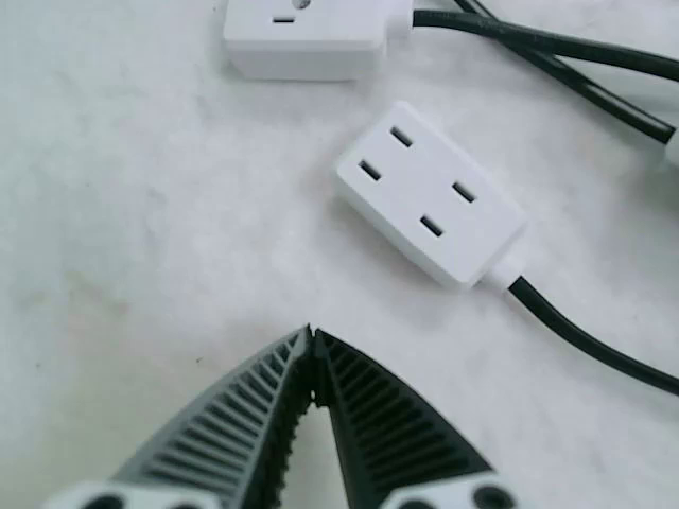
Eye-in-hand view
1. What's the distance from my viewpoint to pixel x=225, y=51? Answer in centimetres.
The camera is 18.4 cm from pixel x=225, y=51.
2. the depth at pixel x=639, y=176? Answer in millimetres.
I'd say 145 mm.
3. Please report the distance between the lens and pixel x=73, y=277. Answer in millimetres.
Pixel x=73, y=277 sits about 181 mm away.
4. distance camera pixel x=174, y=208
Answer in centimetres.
17.7 cm, roughly.
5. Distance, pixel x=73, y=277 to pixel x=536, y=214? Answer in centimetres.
16.6 cm or so.
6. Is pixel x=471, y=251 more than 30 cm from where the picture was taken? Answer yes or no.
No.
